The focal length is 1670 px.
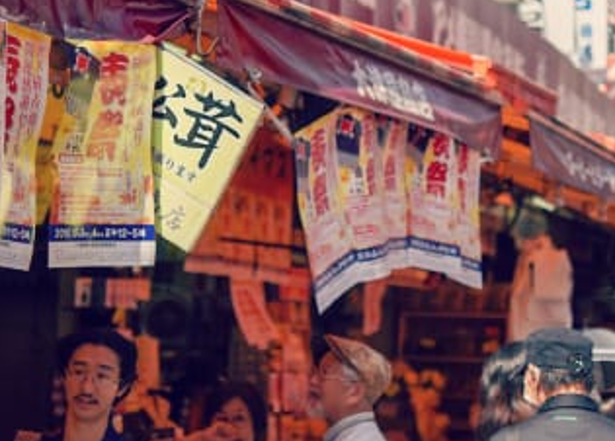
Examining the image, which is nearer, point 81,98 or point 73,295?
point 81,98

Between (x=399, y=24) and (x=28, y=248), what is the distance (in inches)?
314

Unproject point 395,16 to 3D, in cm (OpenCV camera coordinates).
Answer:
(67, -155, 1259)

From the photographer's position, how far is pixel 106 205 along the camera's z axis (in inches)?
205

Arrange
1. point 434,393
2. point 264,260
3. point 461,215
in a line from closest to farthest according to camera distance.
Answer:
point 461,215, point 264,260, point 434,393

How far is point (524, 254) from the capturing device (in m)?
13.4

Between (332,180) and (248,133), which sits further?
(332,180)

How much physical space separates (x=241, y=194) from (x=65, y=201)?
4.48m

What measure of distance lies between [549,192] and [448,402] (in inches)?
143

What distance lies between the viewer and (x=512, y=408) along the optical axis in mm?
6290

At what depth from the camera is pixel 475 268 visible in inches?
322

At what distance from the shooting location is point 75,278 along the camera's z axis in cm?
939

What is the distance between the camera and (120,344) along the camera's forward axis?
558 cm

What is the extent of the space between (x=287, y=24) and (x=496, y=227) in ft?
27.2

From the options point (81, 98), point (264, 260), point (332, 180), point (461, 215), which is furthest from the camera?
point (264, 260)

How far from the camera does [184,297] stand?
1060 centimetres

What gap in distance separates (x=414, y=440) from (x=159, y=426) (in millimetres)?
5137

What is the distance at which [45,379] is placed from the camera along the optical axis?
9285 millimetres

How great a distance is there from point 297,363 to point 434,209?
3.43 m

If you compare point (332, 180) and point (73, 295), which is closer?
point (332, 180)

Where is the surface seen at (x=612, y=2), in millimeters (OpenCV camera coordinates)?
(4115, -2942, 22320)

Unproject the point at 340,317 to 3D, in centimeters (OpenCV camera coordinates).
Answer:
(25, 71, 1233)

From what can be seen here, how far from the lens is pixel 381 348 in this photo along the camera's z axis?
583 inches
